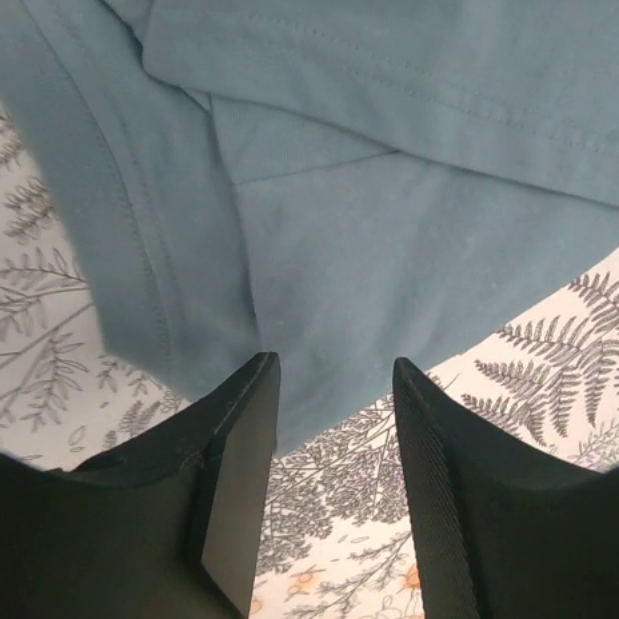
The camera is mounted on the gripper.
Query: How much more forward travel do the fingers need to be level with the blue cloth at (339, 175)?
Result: 6.4 centimeters
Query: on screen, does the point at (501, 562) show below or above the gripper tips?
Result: below
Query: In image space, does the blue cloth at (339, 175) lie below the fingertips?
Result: no
